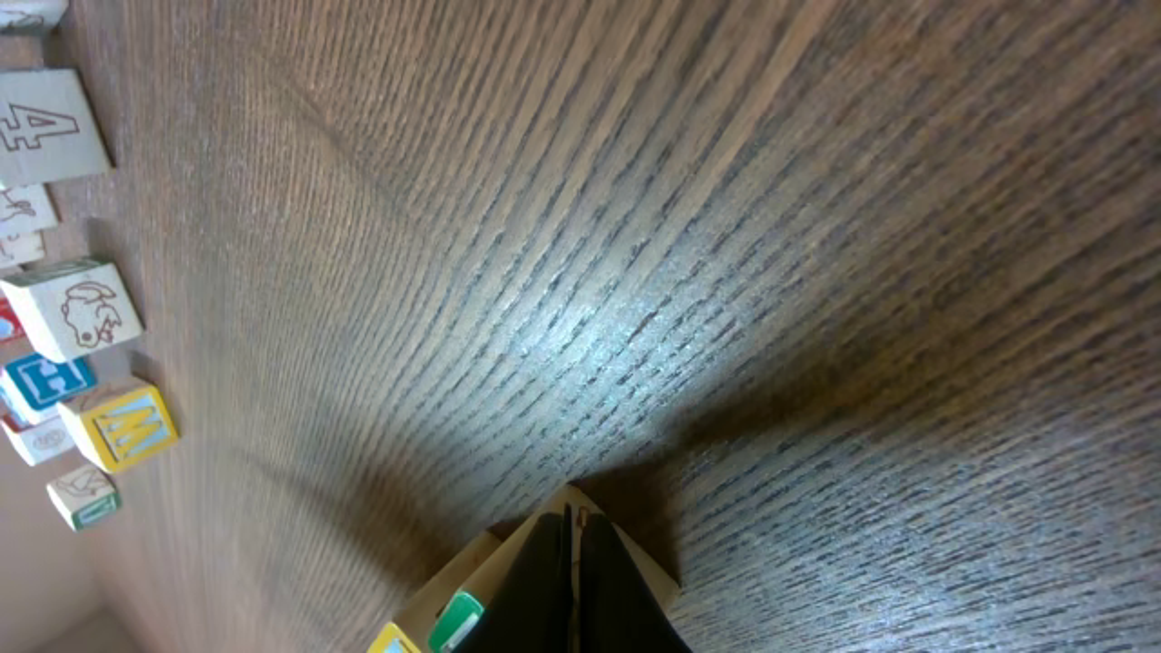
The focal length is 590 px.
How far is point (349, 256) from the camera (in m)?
0.130
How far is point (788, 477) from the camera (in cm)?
8.6
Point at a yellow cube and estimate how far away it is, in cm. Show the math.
Pixel: (115, 416)
Edge pixels: (99, 383), (137, 459)
Span in pixels = √((137 - 99)² + (459 - 383)²) = 85 px
Actual span ≈ 3.8 cm
Distance from the camera = focal length × actual span / span in pixels = 590 × 3.8 / 85 = 26.4 cm
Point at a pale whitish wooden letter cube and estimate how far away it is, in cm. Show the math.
Pixel: (82, 492)
Edge pixels: (71, 474), (98, 519)
Span in pixels = √((98 - 71)² + (519 - 474)²) = 52 px
Actual span ≈ 3.7 cm
Distance from the camera = focal length × actual span / span in pixels = 590 × 3.7 / 52 = 42.0 cm
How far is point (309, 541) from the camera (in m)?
0.219
